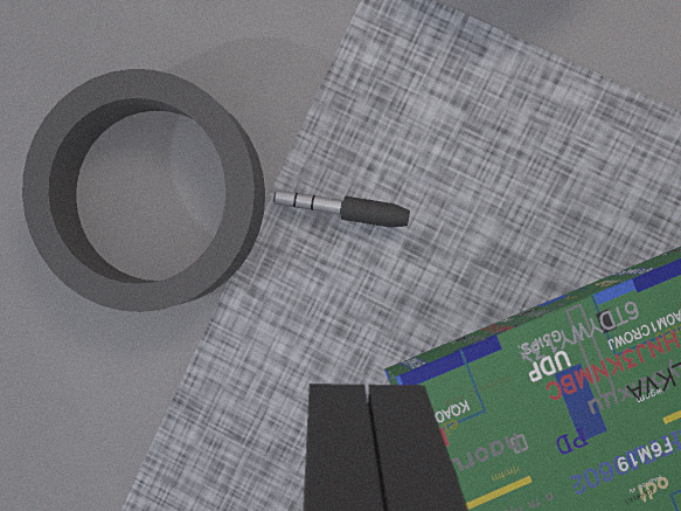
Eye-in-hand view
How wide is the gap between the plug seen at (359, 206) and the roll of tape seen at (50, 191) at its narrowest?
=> 0.5 centimetres
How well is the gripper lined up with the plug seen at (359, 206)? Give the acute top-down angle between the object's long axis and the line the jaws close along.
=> 9 deg
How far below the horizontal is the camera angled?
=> 86 deg
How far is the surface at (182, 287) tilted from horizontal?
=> 0 deg
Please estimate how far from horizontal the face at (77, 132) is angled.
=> 90 deg
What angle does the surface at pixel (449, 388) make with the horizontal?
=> 11 deg
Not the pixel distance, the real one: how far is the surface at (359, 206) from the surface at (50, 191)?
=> 13.0 centimetres
